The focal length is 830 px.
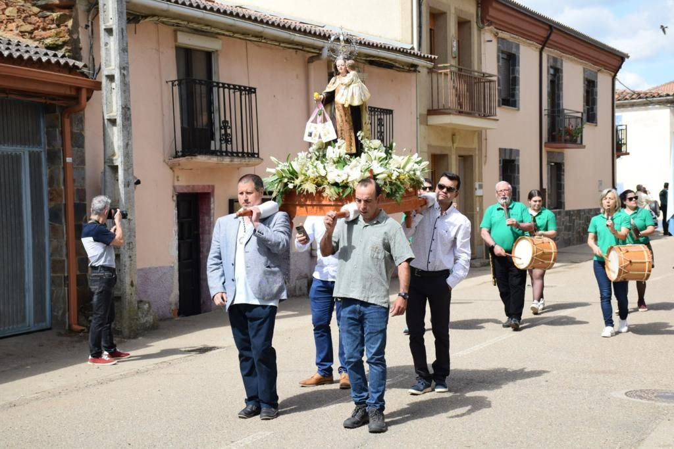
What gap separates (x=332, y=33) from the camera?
48.1 feet

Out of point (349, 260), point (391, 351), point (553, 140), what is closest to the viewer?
point (349, 260)

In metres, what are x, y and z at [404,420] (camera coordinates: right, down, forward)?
(0.49, 1.41, 5.99)

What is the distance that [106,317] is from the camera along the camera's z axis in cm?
871

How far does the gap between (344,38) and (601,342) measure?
4520mm

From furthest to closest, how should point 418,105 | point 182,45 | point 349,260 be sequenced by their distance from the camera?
point 418,105
point 182,45
point 349,260

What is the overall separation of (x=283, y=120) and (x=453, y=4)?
7.28 m

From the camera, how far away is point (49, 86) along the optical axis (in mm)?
9742

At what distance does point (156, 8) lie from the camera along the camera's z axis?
11.3 metres

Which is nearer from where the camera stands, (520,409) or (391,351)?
(520,409)

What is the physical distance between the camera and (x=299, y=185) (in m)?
6.32

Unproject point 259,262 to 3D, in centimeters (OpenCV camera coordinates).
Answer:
(-57, 28, 603)

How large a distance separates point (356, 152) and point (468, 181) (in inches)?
561

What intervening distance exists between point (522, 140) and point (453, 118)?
4939mm

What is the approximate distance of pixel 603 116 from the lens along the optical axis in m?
28.9

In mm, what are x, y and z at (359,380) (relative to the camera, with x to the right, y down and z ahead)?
(160, 1102, 5840)

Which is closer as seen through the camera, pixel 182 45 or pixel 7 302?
pixel 7 302

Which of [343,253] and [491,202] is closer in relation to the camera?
[343,253]

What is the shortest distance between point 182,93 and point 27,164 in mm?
2983

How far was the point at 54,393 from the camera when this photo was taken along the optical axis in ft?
24.8

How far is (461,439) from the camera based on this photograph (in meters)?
5.46

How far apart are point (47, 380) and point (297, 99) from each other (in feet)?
26.5

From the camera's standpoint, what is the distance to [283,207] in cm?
651
